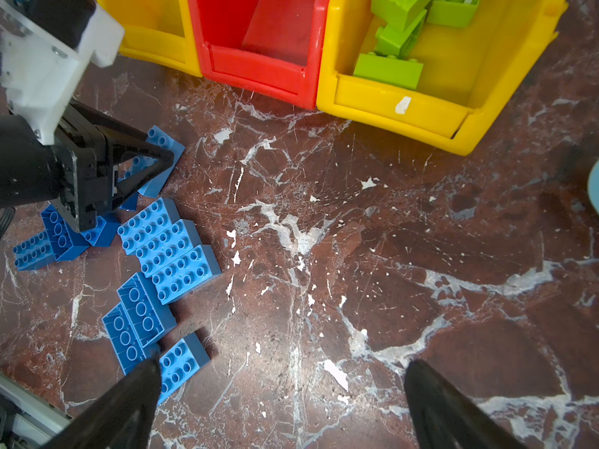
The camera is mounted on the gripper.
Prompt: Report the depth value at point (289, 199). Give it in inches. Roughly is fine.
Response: 10 inches

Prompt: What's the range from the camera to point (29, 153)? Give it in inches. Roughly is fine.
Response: 6 inches

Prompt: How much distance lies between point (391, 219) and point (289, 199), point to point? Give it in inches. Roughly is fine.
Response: 4 inches

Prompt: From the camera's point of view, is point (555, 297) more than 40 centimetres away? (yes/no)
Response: no

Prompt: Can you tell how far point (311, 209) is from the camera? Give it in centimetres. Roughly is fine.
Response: 24 centimetres

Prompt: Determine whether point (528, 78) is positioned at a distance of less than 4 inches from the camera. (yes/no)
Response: no

